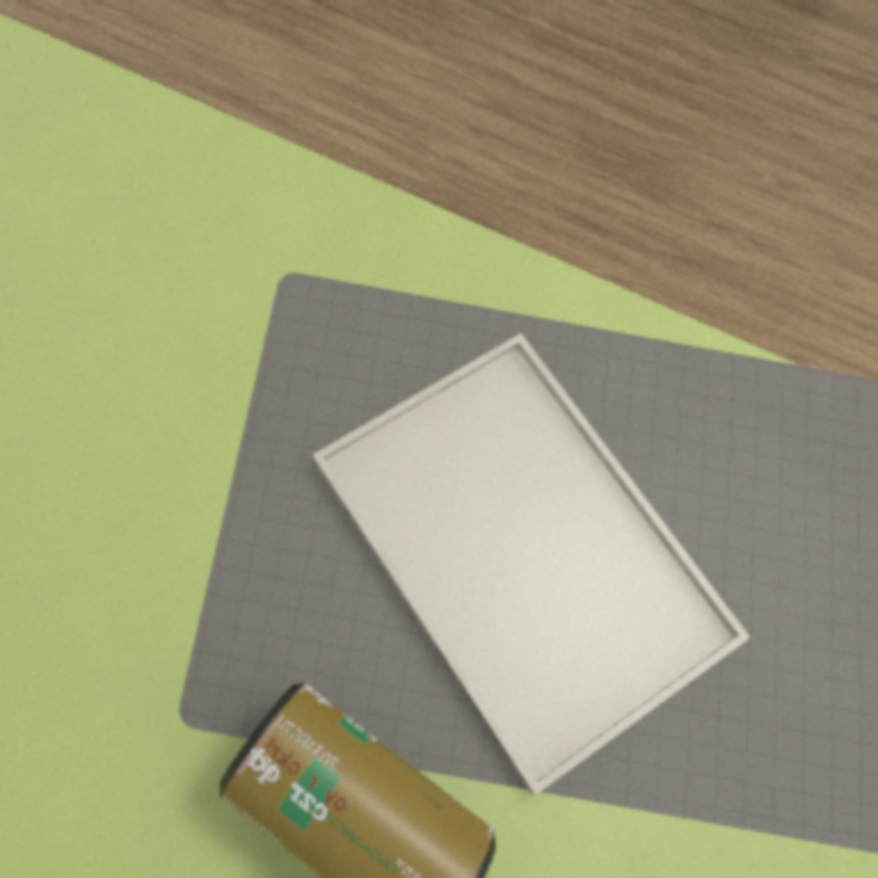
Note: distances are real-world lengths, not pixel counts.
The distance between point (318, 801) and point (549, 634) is 16.4cm.
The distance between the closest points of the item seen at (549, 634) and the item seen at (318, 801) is 3.4cm.
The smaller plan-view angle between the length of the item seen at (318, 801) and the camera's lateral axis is 35°.
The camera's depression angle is 69°.
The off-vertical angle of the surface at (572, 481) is 90°.
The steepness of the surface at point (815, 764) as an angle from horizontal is 0°.
